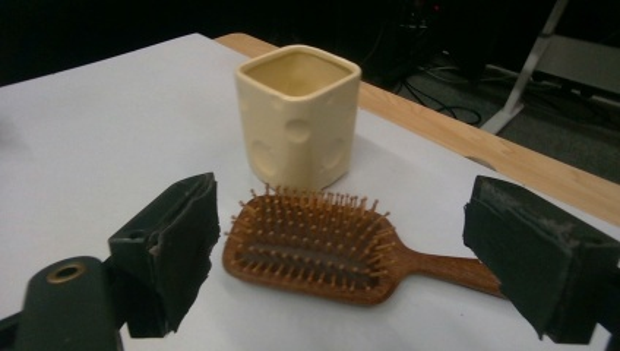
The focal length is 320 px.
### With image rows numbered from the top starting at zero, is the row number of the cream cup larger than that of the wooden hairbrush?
no

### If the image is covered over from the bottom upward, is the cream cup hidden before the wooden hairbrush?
no

